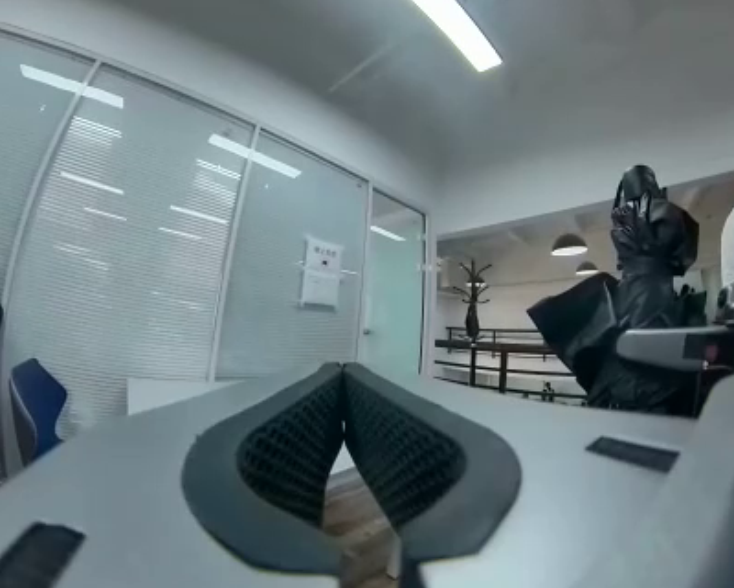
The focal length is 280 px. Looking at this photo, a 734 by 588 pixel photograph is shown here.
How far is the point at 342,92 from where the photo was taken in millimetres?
1946

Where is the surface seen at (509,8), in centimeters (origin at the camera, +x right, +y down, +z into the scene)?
(126.3, -222.5, 139.2)

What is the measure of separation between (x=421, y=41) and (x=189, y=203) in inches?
88.72

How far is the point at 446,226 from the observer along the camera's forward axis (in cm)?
281.2

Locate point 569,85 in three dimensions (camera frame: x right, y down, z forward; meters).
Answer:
(2.059, -1.879, 1.897)

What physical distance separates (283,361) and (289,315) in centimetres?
29.3

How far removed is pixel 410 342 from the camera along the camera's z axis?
268.1 cm

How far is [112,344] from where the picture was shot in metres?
1.048

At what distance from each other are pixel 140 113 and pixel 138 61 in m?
0.346

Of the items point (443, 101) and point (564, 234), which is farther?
point (564, 234)

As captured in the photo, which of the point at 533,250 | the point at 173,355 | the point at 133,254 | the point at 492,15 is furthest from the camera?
the point at 533,250

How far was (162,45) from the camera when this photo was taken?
3.128ft

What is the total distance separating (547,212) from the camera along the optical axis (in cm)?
212.0

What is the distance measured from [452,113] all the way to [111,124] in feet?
10.160

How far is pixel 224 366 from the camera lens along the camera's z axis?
1465 mm

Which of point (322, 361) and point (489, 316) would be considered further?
point (489, 316)

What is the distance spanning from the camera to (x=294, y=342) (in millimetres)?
1775
